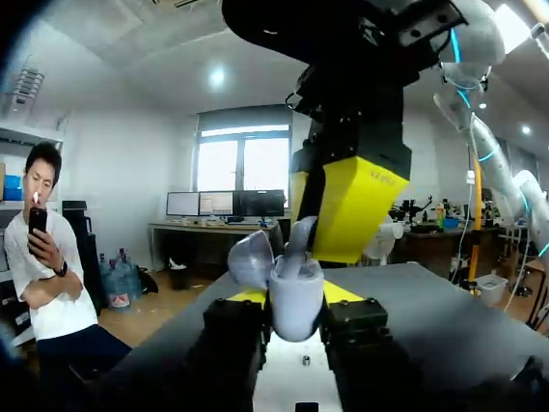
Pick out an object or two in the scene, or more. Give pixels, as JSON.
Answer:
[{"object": "pale lavender earbud case", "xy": [292, 292]}, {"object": "small pale earbud", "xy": [302, 233]}]

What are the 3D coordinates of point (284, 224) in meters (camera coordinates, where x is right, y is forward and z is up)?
(0.084, 1.772, -0.160)

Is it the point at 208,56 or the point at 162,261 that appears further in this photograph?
the point at 162,261

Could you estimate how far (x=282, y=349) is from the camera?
9.76 inches

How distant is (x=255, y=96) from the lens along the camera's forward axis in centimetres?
270.0

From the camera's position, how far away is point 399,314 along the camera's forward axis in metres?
0.308

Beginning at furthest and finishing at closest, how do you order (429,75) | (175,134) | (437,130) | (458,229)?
(175,134), (437,130), (429,75), (458,229)

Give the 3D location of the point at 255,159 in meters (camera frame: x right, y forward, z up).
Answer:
(-0.309, 3.129, 0.724)

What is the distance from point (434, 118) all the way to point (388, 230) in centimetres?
272.0

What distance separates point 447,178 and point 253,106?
3.269 m

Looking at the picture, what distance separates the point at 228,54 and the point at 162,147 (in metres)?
1.732

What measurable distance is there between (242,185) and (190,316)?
2.861 metres

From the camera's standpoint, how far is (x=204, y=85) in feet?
7.652

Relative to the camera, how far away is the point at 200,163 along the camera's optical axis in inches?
128.54

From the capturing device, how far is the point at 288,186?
118.74 inches

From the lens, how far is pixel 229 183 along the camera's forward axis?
10.388 feet

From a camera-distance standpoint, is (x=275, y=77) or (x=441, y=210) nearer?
(x=441, y=210)

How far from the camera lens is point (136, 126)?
84.88 inches
